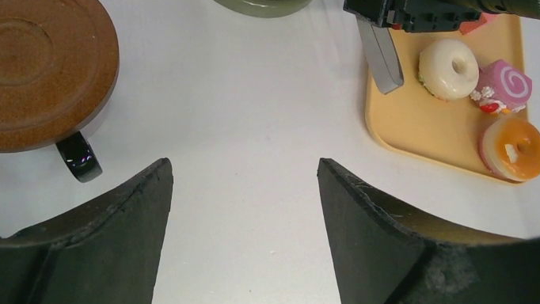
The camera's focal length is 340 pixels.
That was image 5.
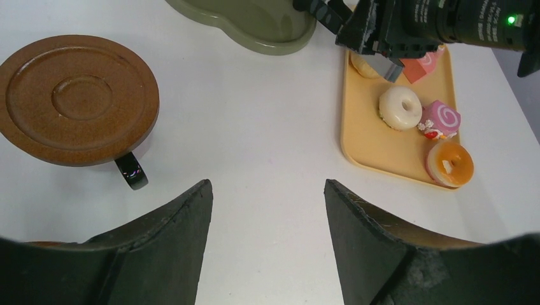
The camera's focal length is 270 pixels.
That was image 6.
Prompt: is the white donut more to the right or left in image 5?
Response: Right

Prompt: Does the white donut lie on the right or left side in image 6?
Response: Right

